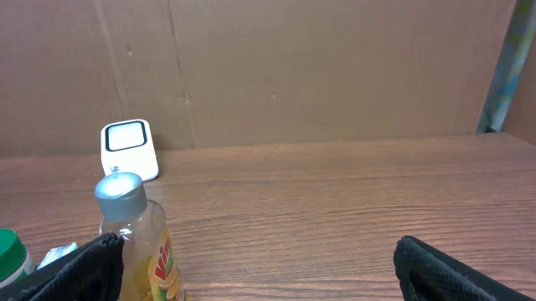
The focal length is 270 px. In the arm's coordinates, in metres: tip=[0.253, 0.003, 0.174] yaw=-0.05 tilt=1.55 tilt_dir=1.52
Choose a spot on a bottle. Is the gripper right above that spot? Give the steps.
Bottle: at (135, 216)
Spot straight below the gripper: below the image
Gap right in the image ≈ -0.094 m
Gap up in the image ≈ 0.079 m
Image right, in the arm's axes = (cos(yaw), sin(yaw)) = (cos(-0.05), sin(-0.05)) = (0.999, -0.050)
Image up, in the arm's axes = (-sin(yaw), cos(yaw)) = (0.050, 0.999)
Move = gap right × image right + gap up × image up = -0.094 × (0.999, -0.050) + 0.079 × (0.050, 0.999) = (-0.090, 0.084) m
Goal = tip + move = (0.253, 0.003) + (-0.090, 0.084) = (0.163, 0.087) m
Length of the move = √((-0.090)² + 0.084²) = 0.123 m
Lined up (within 0.02 m)? 0.123 ≥ 0.02, so no
